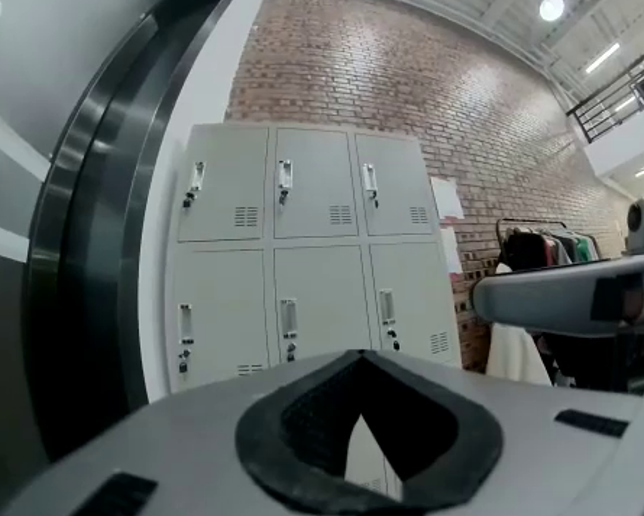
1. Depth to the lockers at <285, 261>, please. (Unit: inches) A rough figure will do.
around 25 in
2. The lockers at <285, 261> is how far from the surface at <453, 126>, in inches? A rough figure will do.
around 71 in
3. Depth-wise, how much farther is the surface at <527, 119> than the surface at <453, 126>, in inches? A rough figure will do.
around 14 in
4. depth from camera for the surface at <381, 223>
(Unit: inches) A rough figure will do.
around 27 in
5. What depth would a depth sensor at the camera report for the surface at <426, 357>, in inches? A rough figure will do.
around 24 in
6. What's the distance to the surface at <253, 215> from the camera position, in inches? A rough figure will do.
around 25 in
